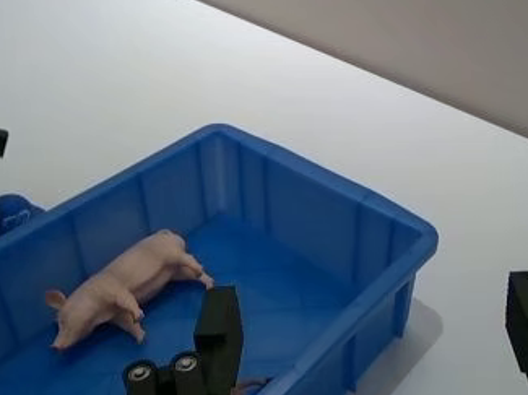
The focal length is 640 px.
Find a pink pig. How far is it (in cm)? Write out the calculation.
Location: (138, 273)
Opposite edges: (107, 267), (143, 334)
Apparent size = √((143 − 107)² + (334 − 267)²) = 76 px
Actual size ≈ 4.4 cm
Distance from the camera = focal length × actual size ÷ apparent size = 640 × 4.4 ÷ 76 = 37.1 cm
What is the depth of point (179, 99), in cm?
59.1
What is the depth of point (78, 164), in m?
0.507
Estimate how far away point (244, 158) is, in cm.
41.9
